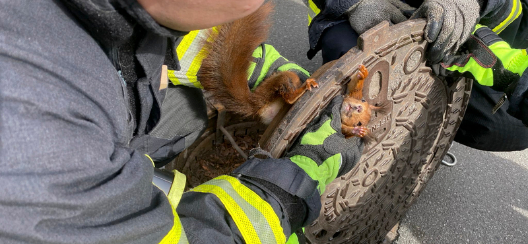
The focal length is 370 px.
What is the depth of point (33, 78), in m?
0.36
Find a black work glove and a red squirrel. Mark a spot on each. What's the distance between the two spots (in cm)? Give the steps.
Black work glove: pixel (326, 148), depth ≈ 66.5 cm
Red squirrel: pixel (358, 109), depth ≈ 70.6 cm
Offset across the image ≈ 9.8 cm
Depth offset = 70.6 - 66.5 = 4.1 cm
Distance = √(offset across the image² + depth offset²) = √(9.8² + 4.1²) = 10.6 cm
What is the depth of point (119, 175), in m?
0.41
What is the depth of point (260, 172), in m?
0.59
